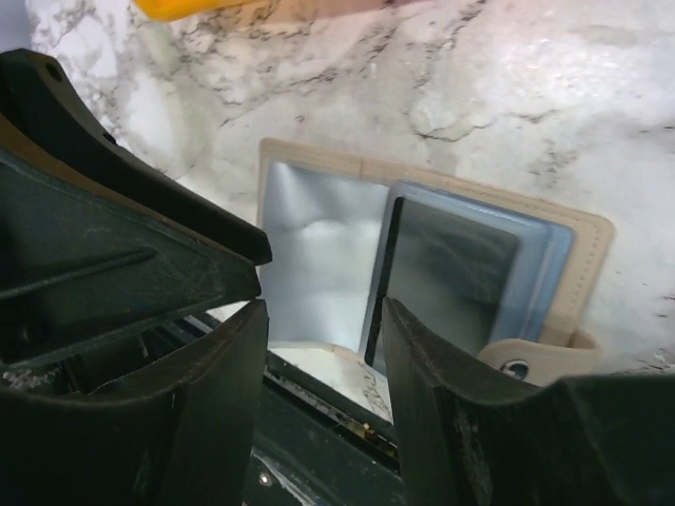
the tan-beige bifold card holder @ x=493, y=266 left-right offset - 0.062 metres to the right.
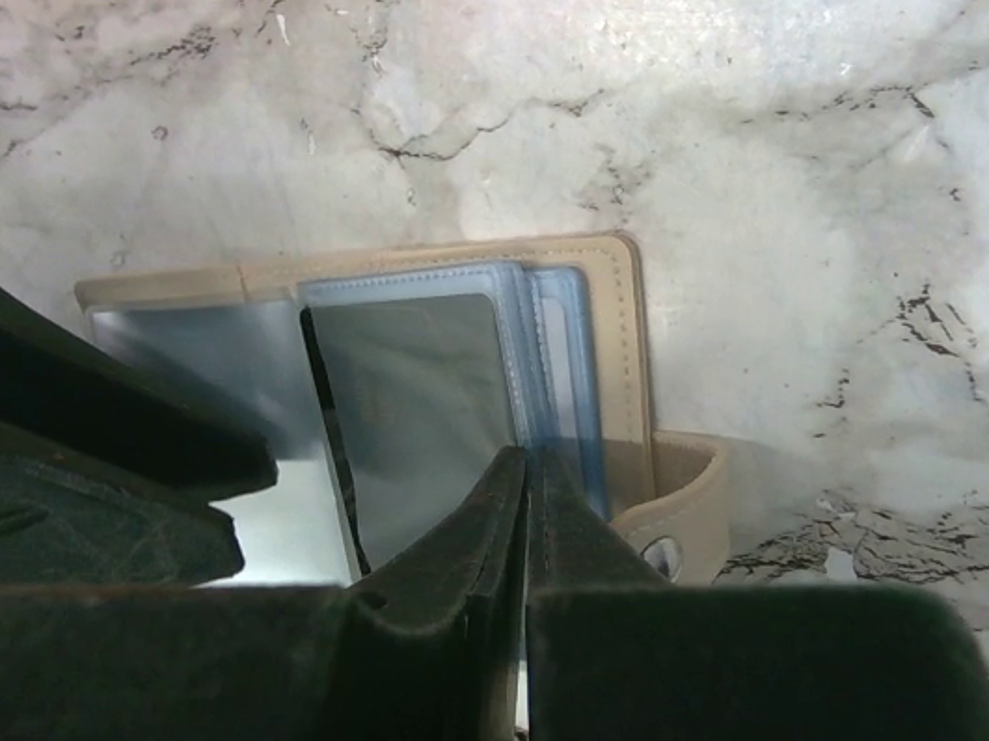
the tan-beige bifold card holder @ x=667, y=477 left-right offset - 0.027 metres to the right.
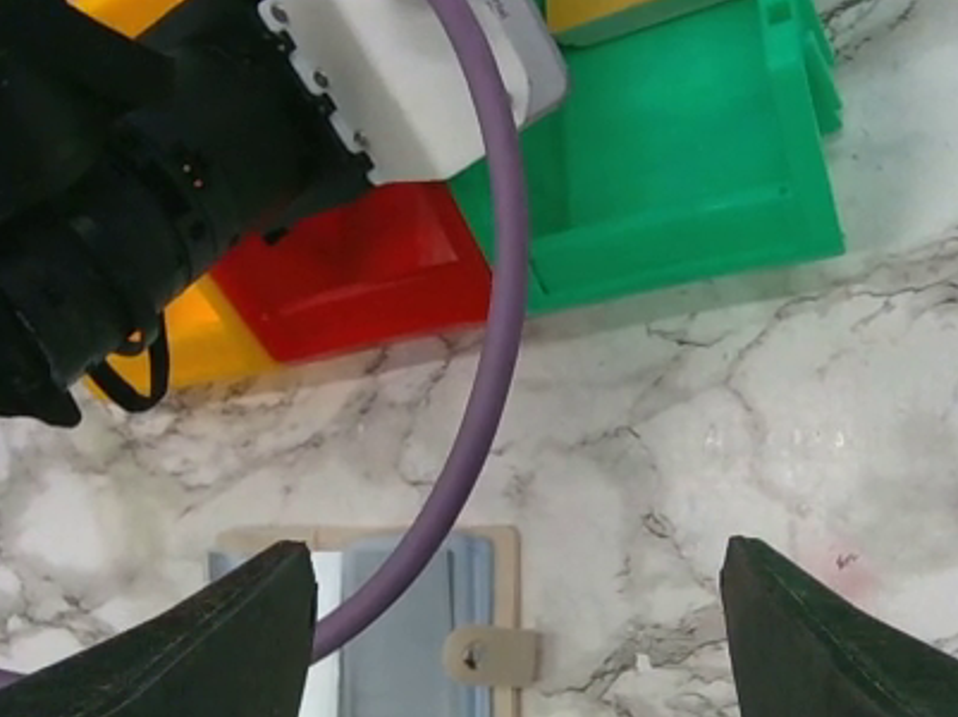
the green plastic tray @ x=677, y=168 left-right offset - 0.055 metres to the right.
